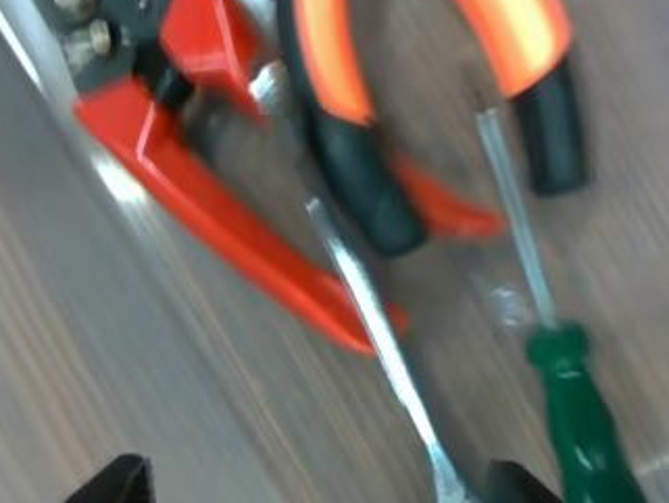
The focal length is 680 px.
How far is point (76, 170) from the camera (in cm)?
19.1
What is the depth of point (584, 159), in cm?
14.5
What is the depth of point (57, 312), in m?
0.200
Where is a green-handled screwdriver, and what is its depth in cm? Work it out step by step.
Position in the image: (603, 493)
Edge pixels: (530, 360), (589, 340)
Apparent size = sqrt((589 - 530)**2 + (360 - 340)**2) = 62 px
Real size ~ 1.5 cm
Depth = focal length * real size / apparent size = 680 * 1.5 / 62 = 16.5 cm
